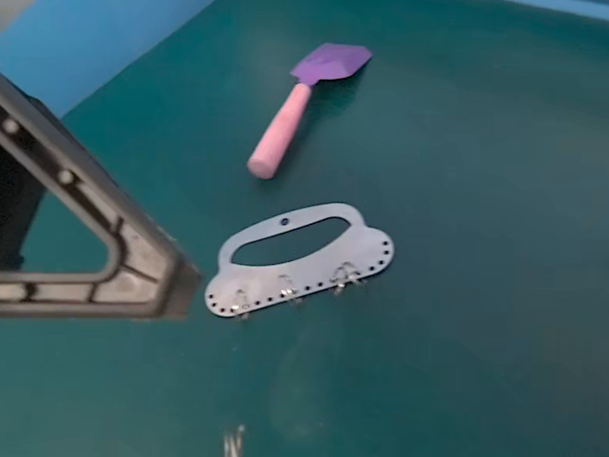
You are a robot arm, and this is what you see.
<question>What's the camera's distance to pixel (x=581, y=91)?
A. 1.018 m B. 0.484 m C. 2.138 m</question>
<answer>B.</answer>
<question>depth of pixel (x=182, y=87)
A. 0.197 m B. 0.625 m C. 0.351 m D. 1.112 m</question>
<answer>B.</answer>
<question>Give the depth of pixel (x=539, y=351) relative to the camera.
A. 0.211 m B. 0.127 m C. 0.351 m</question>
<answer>C.</answer>
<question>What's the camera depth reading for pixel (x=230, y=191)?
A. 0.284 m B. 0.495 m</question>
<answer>B.</answer>
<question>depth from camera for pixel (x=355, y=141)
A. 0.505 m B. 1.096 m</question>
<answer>A.</answer>
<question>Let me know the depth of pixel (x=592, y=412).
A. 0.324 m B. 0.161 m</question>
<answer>A.</answer>
